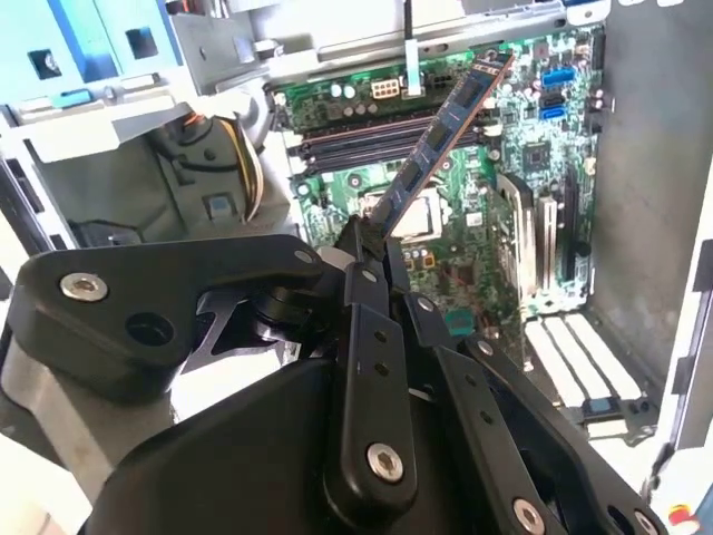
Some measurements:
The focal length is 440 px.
[request] Let me check the distance from point (505, 444) to point (489, 116). (Unit: millimetres) Roughly is fine.
[reply] Roughly 292 millimetres.
[request] How far is point (409, 101) from where the picture was taken? (Unit: millimetres) Roughly is fine.
[reply] Maybe 327 millimetres.
[request] how far is it point (61, 264) to point (409, 101)
(Unit: millimetres) Roughly is fine.
[reply] I'd say 298 millimetres.
[request] Give me the depth of point (489, 116). (Unit: millimetres) Roughly is fine.
[reply] Roughly 321 millimetres.
[request] From point (480, 171), how far is point (675, 172)? (Unit: millimetres) Roughly is fine.
[reply] About 133 millimetres.
[request] Estimate the camera's range to point (479, 183). (Unit: millimetres) Roughly is fine.
[reply] Around 363 millimetres.
[request] If I'm looking through this camera, how far away is point (61, 264)? (Unit: millimetres) Roughly is fine.
[reply] It's roughly 70 millimetres from the lens.
[request] I want to know how far point (480, 171) is from the camera. (Unit: millimetres) Roughly is fine.
[reply] Point (480, 171) sits about 358 millimetres away.
